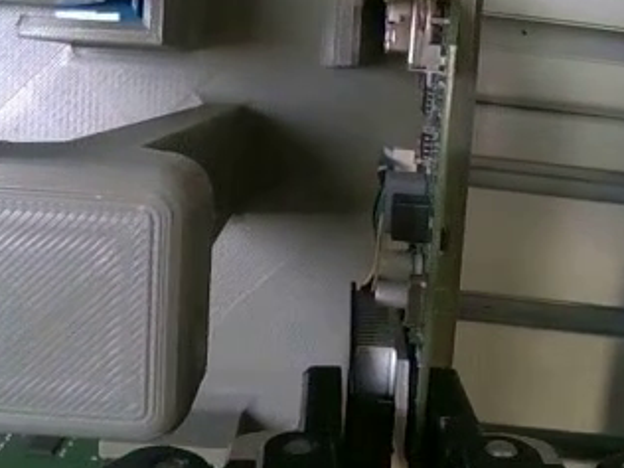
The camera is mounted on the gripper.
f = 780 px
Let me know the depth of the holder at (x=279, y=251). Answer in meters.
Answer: ~0.218 m
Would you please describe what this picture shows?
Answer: A close view shows an upright circuit board held between black gripper fingers, with grey, ridged plastic-looking parts to the left and pale panels with grey horizontal bars to the right.
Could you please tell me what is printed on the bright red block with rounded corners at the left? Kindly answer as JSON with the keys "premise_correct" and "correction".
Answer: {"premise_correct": false, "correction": "The block with rounded corners at the left is grey, not bright red, and it shows a ridged texture rather than printing."}
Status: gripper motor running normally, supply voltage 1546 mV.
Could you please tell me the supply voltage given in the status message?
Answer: 1546 mV
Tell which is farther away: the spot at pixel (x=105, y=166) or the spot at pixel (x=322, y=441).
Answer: The spot at pixel (x=322, y=441)
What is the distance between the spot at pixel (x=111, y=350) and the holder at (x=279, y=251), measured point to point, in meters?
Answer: ~0.143 m
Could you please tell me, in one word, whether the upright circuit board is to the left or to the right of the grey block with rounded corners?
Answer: Right
